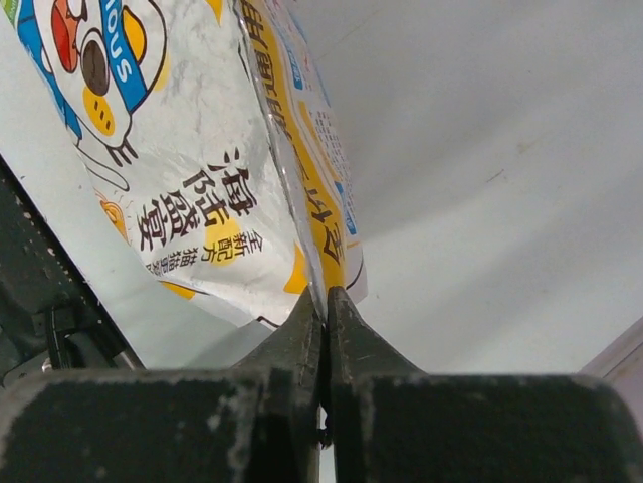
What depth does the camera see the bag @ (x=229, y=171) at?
Depth: 15.7cm.
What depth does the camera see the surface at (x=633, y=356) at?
Depth: 51.7cm.
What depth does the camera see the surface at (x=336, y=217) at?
Depth: 16.7cm.
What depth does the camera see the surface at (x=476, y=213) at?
Depth: 44.9cm.
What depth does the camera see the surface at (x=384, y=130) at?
Depth: 42.1cm.
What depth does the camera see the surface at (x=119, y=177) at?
Depth: 21.3cm.
